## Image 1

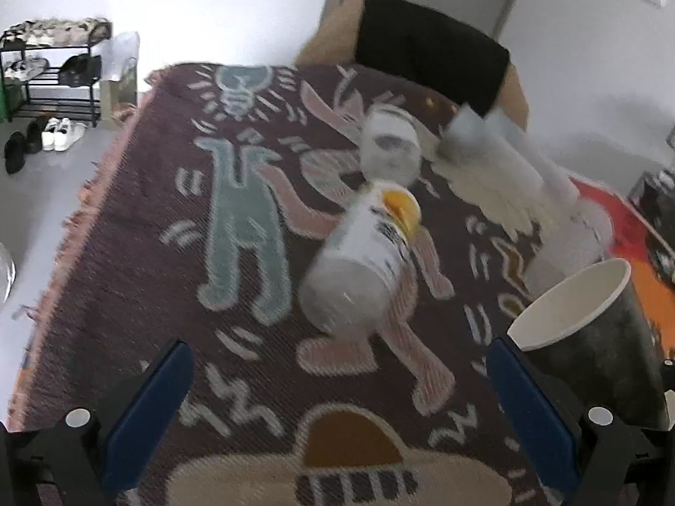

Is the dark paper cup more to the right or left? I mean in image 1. right
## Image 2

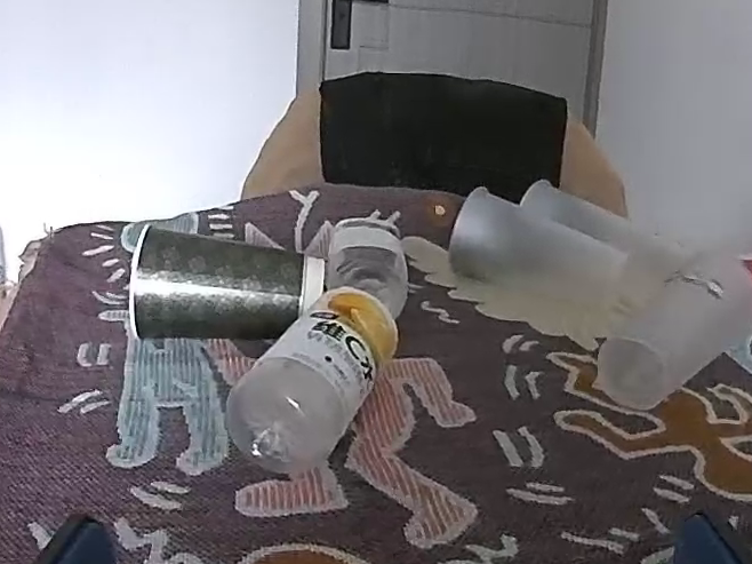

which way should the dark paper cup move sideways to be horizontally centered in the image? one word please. right
